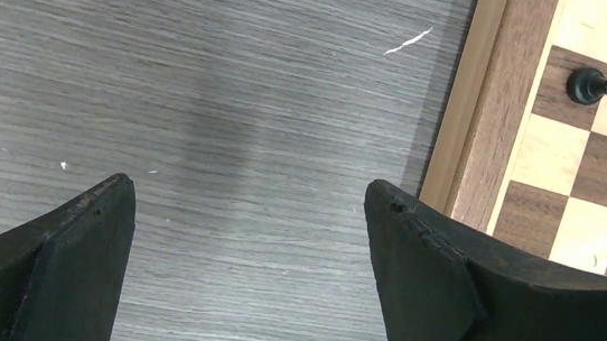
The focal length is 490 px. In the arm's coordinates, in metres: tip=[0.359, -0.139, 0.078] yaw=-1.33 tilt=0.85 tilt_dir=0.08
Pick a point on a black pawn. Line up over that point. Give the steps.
Black pawn: pixel (587, 85)
Where the gripper would land: (224, 169)
Gap right in the picture ≈ 0.146 m
Gap up in the picture ≈ 0.035 m
Picture right, in the arm's axes = (cos(yaw), sin(yaw)) = (cos(-1.33), sin(-1.33)) = (0.238, -0.971)
Picture up, in the arm's axes = (-sin(yaw), cos(yaw)) = (0.971, 0.238)
Move = gap right · picture right + gap up · picture up = 0.146 · (0.238, -0.971) + 0.035 · (0.971, 0.238) = (0.069, -0.133) m
Target = tip + move = (0.359, -0.139) + (0.069, -0.133) = (0.428, -0.272) m
Length of the move = √(0.069² + (-0.133)²) = 0.150 m
Lined up before the move (within 0.02 m)? 0.150 ≥ 0.02, so no
